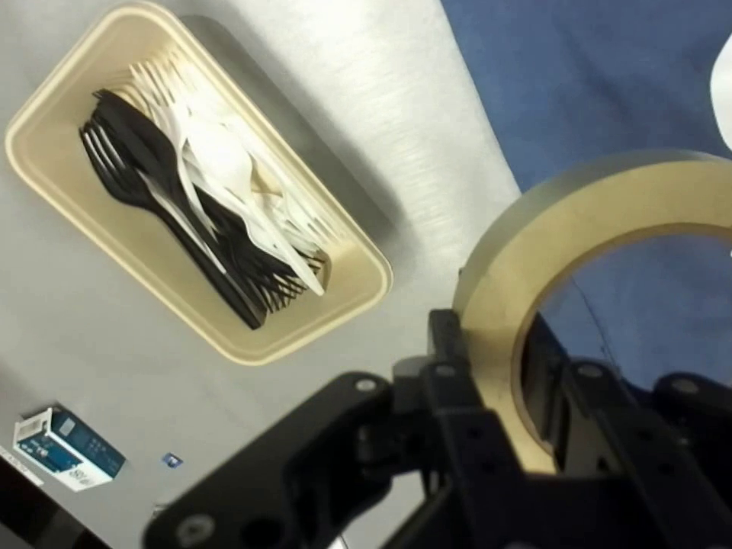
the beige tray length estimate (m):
0.221
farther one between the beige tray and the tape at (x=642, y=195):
beige tray
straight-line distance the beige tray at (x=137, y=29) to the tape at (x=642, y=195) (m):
0.259
